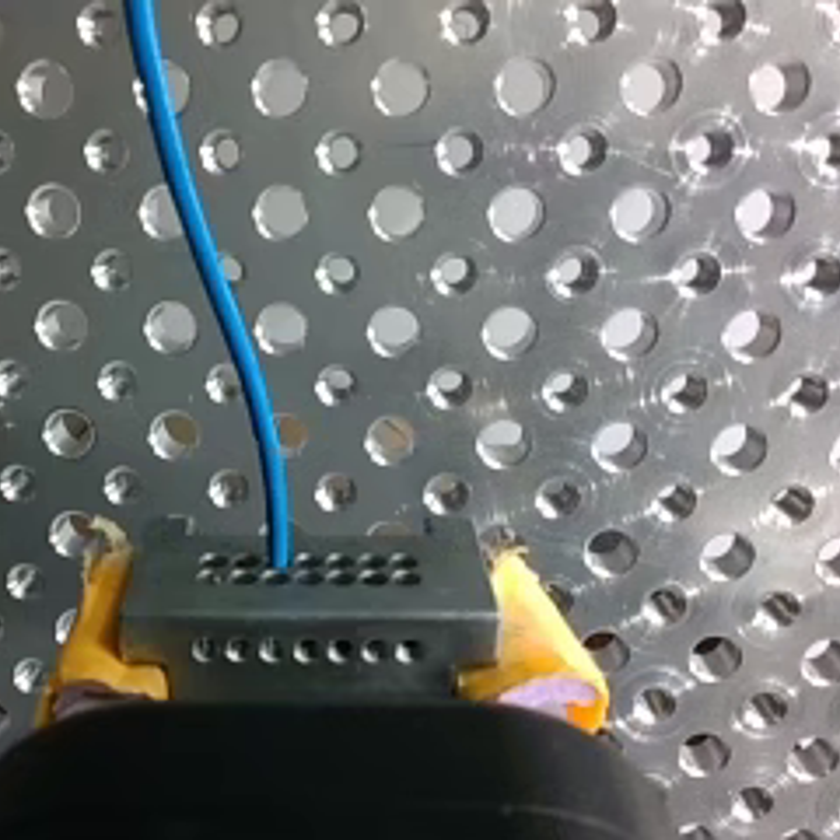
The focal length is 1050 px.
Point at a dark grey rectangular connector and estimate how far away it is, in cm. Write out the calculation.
Location: (362, 624)
Endpoints: (123, 614), (494, 609)
Size in the image = sqrt((494 - 123)^2 + (614 - 609)^2) = 371 px
True size: about 4.3 cm
Distance from the camera = focal length * true size / size in the image = 1050 * 4.3 / 371 = 12.2 cm
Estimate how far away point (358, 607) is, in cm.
12.2
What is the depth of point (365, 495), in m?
0.194
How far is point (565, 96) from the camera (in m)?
0.173
